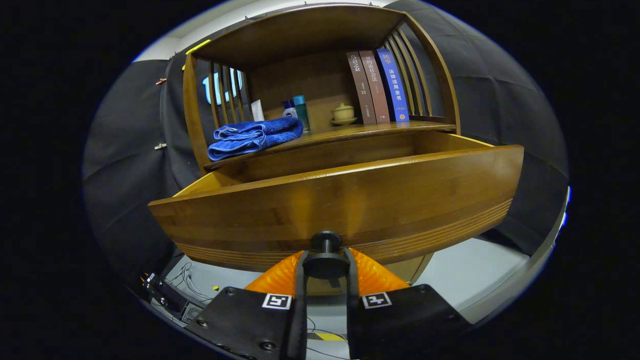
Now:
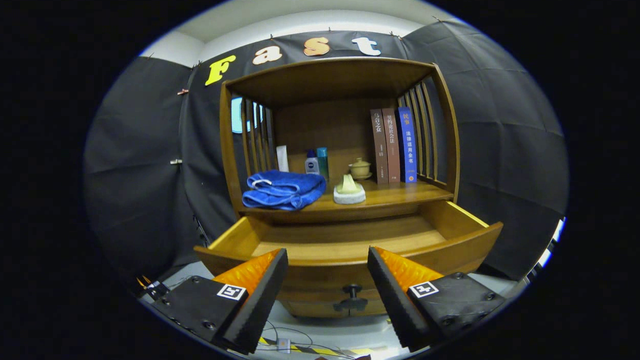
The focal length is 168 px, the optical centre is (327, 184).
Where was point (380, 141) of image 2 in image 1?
[360, 80]
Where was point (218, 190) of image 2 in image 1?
hidden
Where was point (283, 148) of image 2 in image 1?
[257, 102]
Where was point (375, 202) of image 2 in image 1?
[359, 132]
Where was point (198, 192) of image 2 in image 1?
[186, 173]
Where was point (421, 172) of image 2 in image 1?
[413, 112]
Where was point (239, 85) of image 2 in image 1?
[205, 49]
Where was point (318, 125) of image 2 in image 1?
[294, 77]
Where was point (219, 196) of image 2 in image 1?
hidden
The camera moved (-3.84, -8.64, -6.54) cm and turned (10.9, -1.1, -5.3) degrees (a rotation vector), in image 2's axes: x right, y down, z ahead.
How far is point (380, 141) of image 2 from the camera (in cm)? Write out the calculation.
Same point in image 1: (360, 80)
Lens distortion: too large to triangulate
Estimated depth ≈ 48.1 cm
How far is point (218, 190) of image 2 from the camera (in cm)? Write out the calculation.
Same point in image 1: hidden, so can't triangulate
Estimated depth ≈ 108.3 cm
